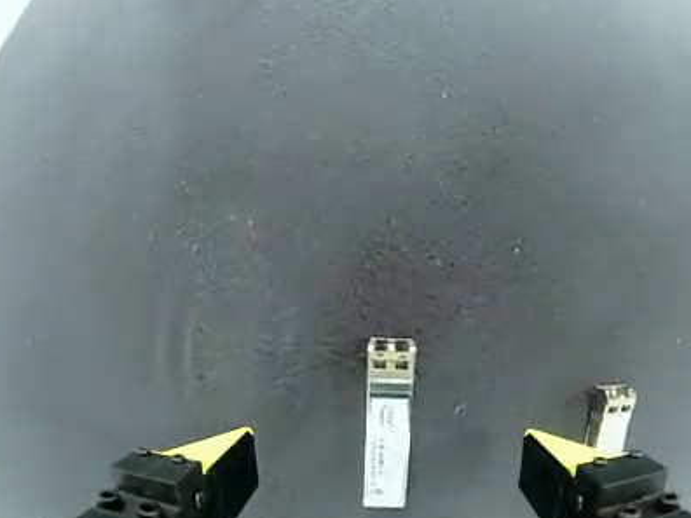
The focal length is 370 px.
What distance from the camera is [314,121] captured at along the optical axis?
0.126 m

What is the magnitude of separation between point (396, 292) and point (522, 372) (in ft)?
0.166

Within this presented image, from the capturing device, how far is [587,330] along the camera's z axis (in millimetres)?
107

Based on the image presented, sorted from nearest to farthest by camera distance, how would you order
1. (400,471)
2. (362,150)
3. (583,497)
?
1. (583,497)
2. (400,471)
3. (362,150)

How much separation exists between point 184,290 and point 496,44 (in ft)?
0.508

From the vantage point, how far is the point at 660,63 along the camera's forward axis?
11.7 cm

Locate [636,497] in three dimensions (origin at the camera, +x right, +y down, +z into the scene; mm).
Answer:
(62, 51, 48)

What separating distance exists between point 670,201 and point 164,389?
0.217m

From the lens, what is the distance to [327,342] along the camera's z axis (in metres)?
0.115

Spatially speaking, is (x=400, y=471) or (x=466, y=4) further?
(x=466, y=4)

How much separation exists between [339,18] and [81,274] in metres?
0.152

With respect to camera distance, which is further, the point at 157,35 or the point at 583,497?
the point at 157,35

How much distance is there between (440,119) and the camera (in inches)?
4.81

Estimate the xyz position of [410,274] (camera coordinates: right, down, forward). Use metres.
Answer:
(0.021, 0.005, 0.116)

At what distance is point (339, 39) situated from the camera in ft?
0.429

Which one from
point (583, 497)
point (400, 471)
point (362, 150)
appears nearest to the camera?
point (583, 497)

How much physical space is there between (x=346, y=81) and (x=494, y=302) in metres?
0.096

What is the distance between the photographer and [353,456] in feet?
0.359

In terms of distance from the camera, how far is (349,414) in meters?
0.111

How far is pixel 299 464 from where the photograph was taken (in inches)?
4.35

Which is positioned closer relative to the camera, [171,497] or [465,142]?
[171,497]

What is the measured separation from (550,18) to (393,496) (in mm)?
211

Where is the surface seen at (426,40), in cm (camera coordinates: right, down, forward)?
(3.0, -8.9, 12.7)
